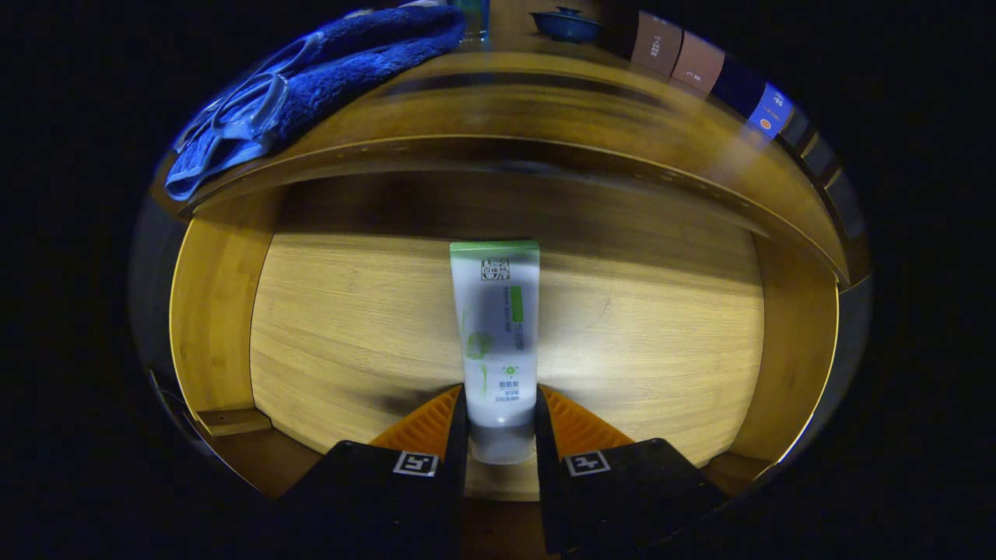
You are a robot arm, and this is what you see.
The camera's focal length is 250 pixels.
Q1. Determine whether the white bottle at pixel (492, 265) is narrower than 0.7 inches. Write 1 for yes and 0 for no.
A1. 0

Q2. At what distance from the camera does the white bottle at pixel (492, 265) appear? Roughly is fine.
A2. 5 inches

